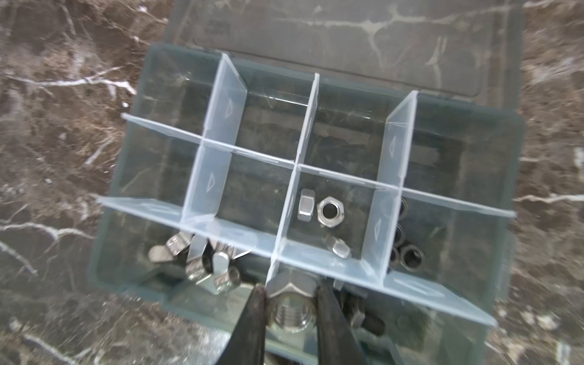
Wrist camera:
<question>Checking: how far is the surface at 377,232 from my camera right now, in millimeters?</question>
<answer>160 millimeters</answer>
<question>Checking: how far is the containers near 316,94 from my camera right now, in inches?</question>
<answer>6.2 inches</answer>
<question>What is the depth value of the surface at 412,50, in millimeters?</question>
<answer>200 millimeters</answer>
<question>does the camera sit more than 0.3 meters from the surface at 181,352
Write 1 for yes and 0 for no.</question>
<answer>0</answer>
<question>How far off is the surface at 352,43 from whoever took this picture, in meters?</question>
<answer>0.207 meters</answer>
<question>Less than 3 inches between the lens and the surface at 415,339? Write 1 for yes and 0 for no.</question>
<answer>0</answer>
